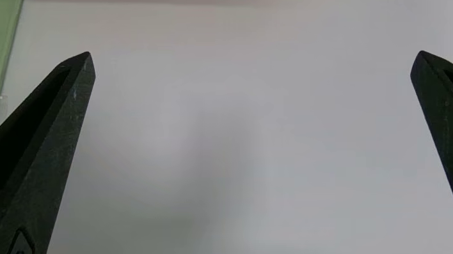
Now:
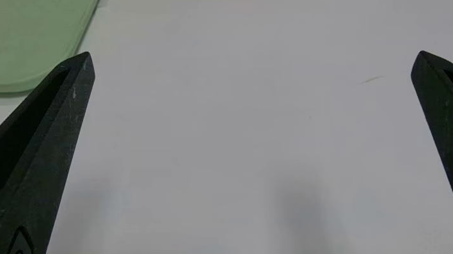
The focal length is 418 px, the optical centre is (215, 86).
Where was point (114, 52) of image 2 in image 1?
hidden
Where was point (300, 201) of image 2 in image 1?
out of view
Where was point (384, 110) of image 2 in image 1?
out of view
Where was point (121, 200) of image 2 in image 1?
out of view
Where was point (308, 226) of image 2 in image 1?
out of view
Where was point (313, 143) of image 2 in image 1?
out of view
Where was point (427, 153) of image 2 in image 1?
out of view
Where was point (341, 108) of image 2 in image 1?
out of view
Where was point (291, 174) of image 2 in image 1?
out of view
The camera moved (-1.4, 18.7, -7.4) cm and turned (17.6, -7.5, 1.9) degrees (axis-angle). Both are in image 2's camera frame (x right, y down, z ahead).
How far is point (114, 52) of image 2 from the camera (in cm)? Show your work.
Match in image 1: hidden, so can't triangulate
Estimated depth ≈ 29.2 cm
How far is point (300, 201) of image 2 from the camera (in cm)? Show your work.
Match in image 1: out of view, so can't triangulate
Estimated depth ≈ 19.7 cm
